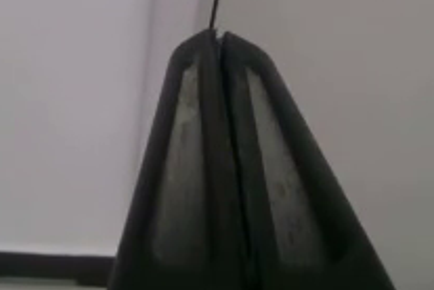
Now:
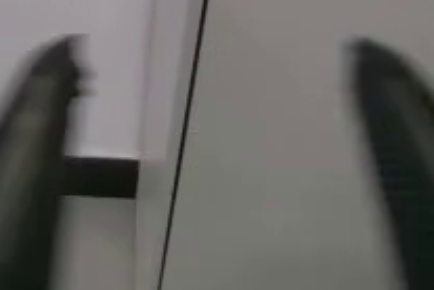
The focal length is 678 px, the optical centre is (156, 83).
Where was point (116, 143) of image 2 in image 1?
[103, 241]
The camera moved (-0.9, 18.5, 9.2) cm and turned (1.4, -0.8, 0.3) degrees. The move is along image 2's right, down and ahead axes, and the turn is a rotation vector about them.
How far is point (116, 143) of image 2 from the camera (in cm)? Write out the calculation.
Same point in image 1: (103, 241)
Lens distortion: small
With the camera's turn undone = (103, 241) rotated by (-1.4, 0.8, -0.3) degrees = (113, 259)
Parallax in y = 259 − 143 = 116 px
Pixels from centre = 259 − 83 = 176 px
Depth = (focal length × move down − pixels from centre × move ahead) / parallax = (678 × 18.5 − 176 × 9.2) / 116 = (12543 − 1619.2) / 116 = 10923.8 / 116 = 94.2 cm
